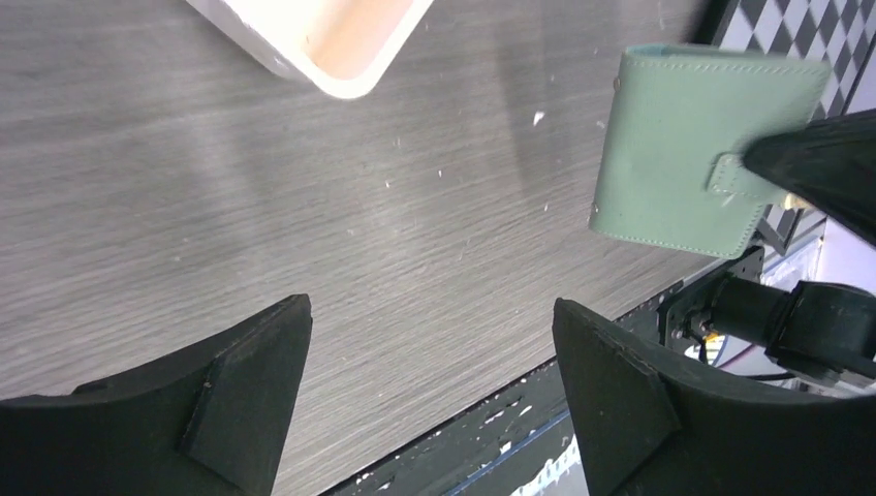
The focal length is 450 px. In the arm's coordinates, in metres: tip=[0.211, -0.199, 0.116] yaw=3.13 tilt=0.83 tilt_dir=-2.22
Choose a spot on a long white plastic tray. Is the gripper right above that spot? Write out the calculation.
Long white plastic tray: at (333, 40)
Going straight down, the gripper lands at: (322, 244)
Gap right in the image ≈ 0.008 m
Gap up in the image ≈ 0.098 m
Image right, in the arm's axes = (cos(yaw), sin(yaw)) = (cos(3.13), sin(3.13)) = (-1.000, 0.012)
Image up, in the arm's axes = (-sin(yaw), cos(yaw)) = (-0.012, -1.000)
Move = gap right × image right + gap up × image up = 0.008 × (-1.000, 0.012) + 0.098 × (-0.012, -1.000) = (-0.009, -0.098) m
Target = tip + move = (0.211, -0.199) + (-0.009, -0.098) = (0.202, -0.297) m
Distance to move = √((-0.009)² + (-0.098)²) = 0.098 m
Lined up (within 0.02 m)? 0.098 ≥ 0.02, so no
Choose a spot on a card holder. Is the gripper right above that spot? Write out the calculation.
Card holder: at (704, 97)
Going straight down, the gripper lands at: (322, 244)
Gap right in the image ≈ 0.129 m
Gap up in the image ≈ 0.072 m
Image right, in the arm's axes = (cos(yaw), sin(yaw)) = (cos(3.13), sin(3.13)) = (-1.000, 0.012)
Image up, in the arm's axes = (-sin(yaw), cos(yaw)) = (-0.012, -1.000)
Move = gap right × image right + gap up × image up = 0.129 × (-1.000, 0.012) + 0.072 × (-0.012, -1.000) = (-0.130, -0.070) m
Target = tip + move = (0.211, -0.199) + (-0.130, -0.070) = (0.081, -0.269) m
Distance to move = √((-0.130)² + (-0.070)²) = 0.148 m
Lined up (within 0.02 m)? 0.148 ≥ 0.02, so no
